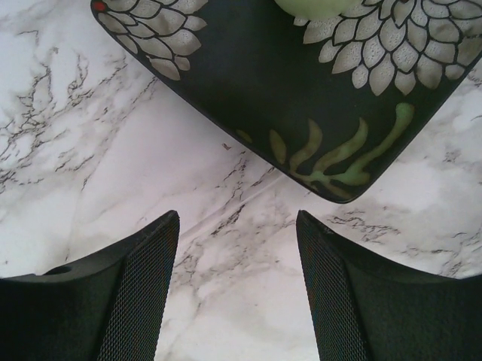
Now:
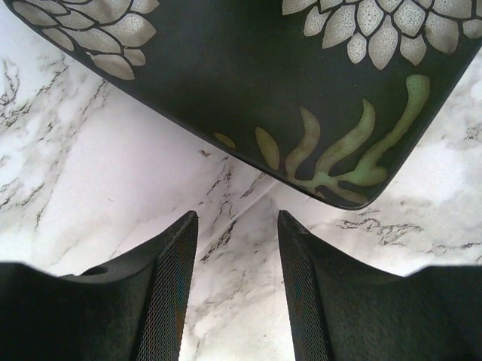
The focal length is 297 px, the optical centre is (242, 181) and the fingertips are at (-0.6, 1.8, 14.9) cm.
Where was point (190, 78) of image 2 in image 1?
[223, 84]
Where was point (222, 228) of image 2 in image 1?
[232, 209]
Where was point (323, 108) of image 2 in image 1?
[326, 121]
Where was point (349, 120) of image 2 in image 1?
[346, 133]
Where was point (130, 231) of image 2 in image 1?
[157, 202]
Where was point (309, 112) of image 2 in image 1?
[315, 123]
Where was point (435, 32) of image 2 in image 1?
[424, 71]
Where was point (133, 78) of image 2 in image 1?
[179, 79]
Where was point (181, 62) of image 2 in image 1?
[218, 71]
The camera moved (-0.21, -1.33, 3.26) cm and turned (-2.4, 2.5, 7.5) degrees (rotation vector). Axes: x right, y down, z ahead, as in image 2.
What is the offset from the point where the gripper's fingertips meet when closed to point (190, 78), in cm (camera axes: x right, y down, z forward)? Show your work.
Same point in image 1: (223, 84)
Lens distortion: small
Without the rotation = (223, 84) rotated by (2.4, -2.5, -7.5) degrees = (196, 74)
Parallax in x = 196 − 190 = 6 px, too small to triangulate
Estimated depth ≈ 14.0 cm
Right of the camera = (x − centre x) × depth ÷ focal length = (190 − 242) × 14.0 ÷ 297 = -2.5 cm
Down from the camera = (y − centre y) × depth ÷ focal length = (78 − 181) × 14.0 ÷ 297 = -4.9 cm
From the fingertips = (right, down, depth) − fingertips = (-2.5, -4.9, 14.0) − (-0.6, 1.8, 14.9) = (-1.9, -6.7, -0.9) cm
Between the fingers? no
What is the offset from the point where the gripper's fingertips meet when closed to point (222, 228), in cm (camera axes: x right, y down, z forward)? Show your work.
Same point in image 1: (232, 209)
Lens distortion: small
Without the rotation = (232, 209) rotated by (2.4, -2.5, -7.5) degrees = (222, 198)
Parallax in y = 198 − 228 = -30 px
Pixels from centre = 198 − 181 = 17 px
Depth = (focal length × move down − pixels from centre × move ahead) ÷ parallax = (297 × (-1.33) − 17 × 3.26) ÷ (-30) = (-395.01 − 55.42) ÷ (-30) = -450.43 ÷ (-30) = 15.0 cm
Right of the camera = (x − centre x) × depth ÷ focal length = (222 − 242) × 15.0 ÷ 297 = -1.0 cm
Down from the camera = (y − centre y) × depth ÷ focal length = (228 − 181) × 15.0 ÷ 297 = 2.4 cm
From the fingertips = (right, down, depth) − fingertips = (-1.0, 2.4, 15.0) − (-0.6, 1.8, 14.9) = (-0.4, 0.6, 0.1) cm
Between the fingers? yes
